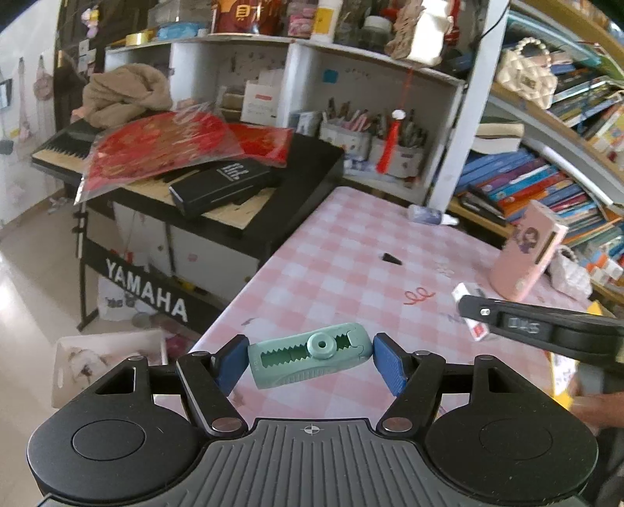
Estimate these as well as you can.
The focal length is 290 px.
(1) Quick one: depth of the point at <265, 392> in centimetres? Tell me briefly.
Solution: About 24.1 cm.
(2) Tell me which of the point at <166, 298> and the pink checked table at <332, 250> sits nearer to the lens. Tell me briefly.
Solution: Looks like the pink checked table at <332, 250>.
